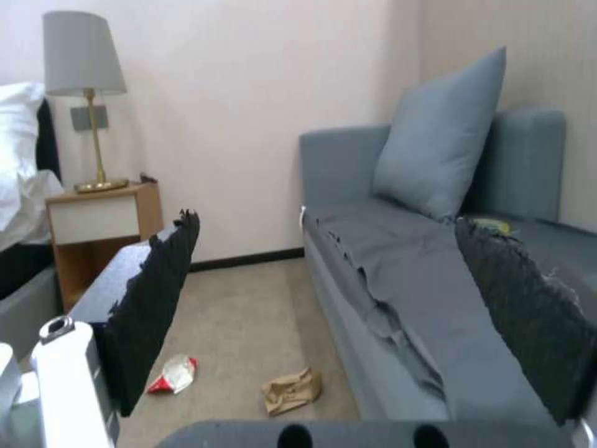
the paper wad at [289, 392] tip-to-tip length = 17.3 cm
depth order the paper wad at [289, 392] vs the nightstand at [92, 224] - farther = The nightstand
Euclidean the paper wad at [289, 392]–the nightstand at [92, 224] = 112.4 cm
